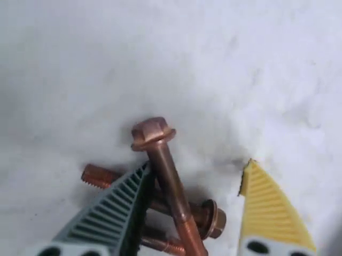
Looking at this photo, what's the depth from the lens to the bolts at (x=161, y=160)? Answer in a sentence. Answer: The bolts at (x=161, y=160) sit 4.3 inches from the camera.
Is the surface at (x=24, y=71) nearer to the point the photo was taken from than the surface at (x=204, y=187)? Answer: Yes
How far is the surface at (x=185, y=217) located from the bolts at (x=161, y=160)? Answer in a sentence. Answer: The 3D distance between the surface at (x=185, y=217) and the bolts at (x=161, y=160) comes to 1.2 inches.
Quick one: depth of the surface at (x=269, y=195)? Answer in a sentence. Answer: As far as I can tell, the surface at (x=269, y=195) is 3.9 inches from the camera.
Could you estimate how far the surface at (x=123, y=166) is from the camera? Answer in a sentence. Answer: The distance between the lens and the surface at (x=123, y=166) is 5.1 inches.
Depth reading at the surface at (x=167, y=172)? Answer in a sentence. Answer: The estimated depth of the surface at (x=167, y=172) from the camera is 4.4 inches.
